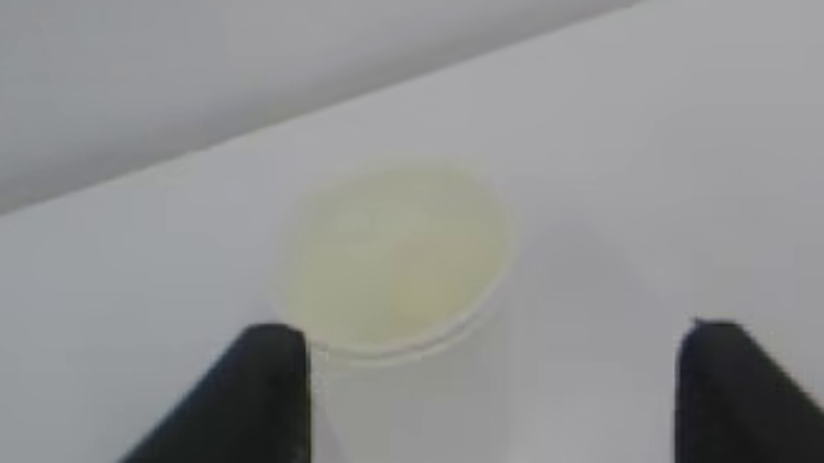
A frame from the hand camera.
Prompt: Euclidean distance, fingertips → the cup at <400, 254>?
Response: The distance separating the cup at <400, 254> from the fingertips is 9.8in.

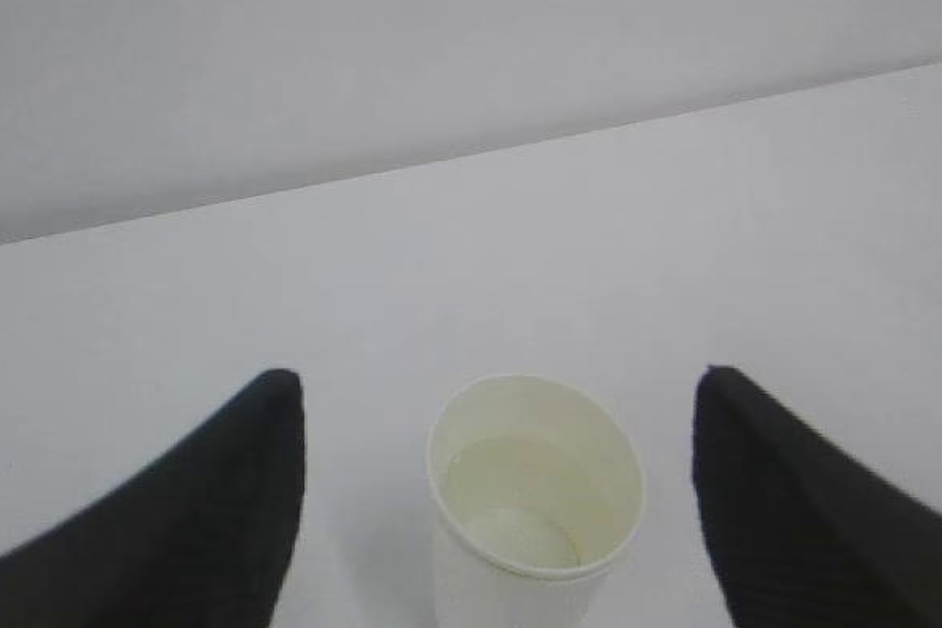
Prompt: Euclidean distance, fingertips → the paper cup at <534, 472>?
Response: The distance separating the paper cup at <534, 472> from the fingertips is 7.6in.

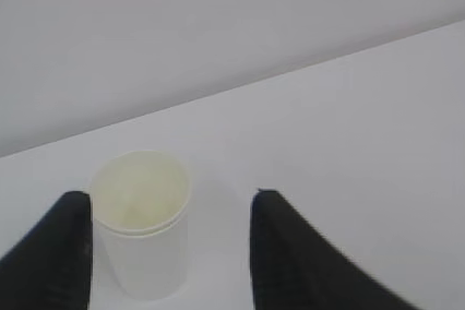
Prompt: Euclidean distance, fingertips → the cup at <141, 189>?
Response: The distance separating the cup at <141, 189> from the fingertips is 10.4in.

